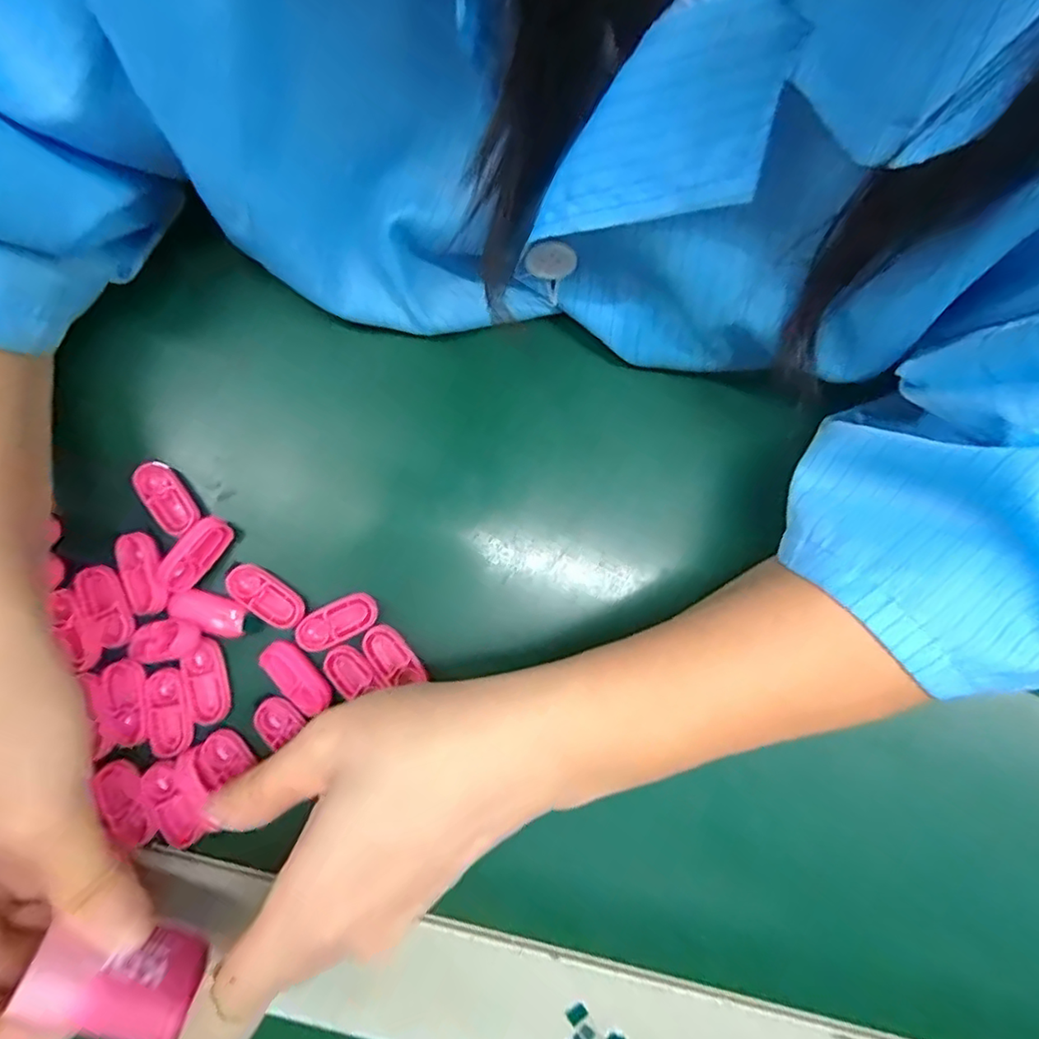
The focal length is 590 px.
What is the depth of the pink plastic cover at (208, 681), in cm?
23.7
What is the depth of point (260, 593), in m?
0.239
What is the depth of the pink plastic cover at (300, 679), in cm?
23.6
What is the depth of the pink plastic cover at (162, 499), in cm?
24.3
